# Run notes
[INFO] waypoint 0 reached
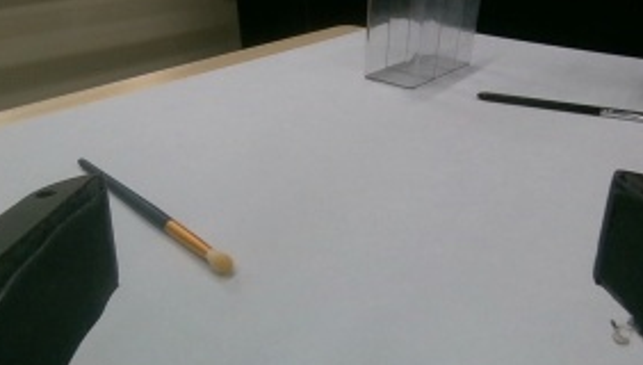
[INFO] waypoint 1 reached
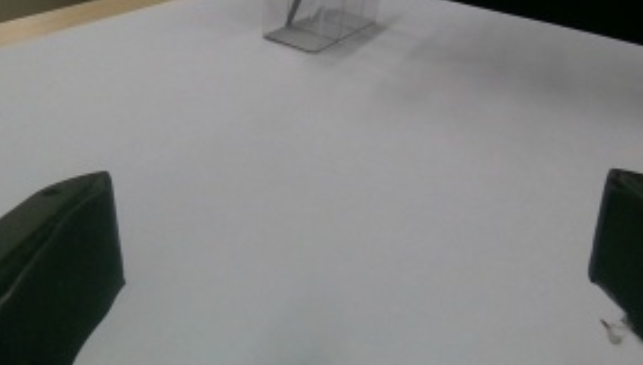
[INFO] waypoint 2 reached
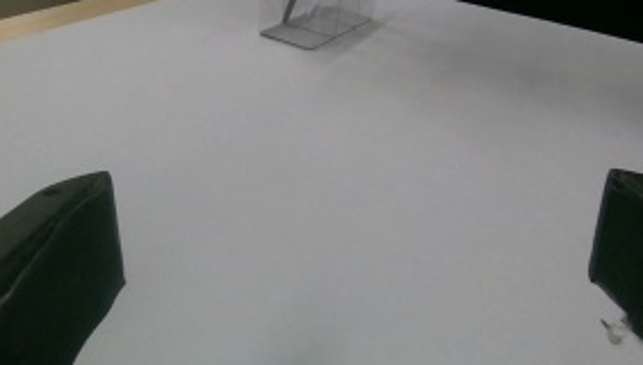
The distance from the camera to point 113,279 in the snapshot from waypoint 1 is 0.085 m.
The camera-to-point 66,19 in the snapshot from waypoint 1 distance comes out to 0.477 m.
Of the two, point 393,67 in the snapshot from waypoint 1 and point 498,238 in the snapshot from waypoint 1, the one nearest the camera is point 498,238 in the snapshot from waypoint 1.
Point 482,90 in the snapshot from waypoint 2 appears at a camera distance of 0.400 m.
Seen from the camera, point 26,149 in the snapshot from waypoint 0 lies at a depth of 0.345 m.
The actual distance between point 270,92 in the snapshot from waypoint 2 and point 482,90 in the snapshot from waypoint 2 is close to 0.173 m.
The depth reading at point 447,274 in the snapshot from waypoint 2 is 0.228 m.
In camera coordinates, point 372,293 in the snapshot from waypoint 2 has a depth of 0.214 m.
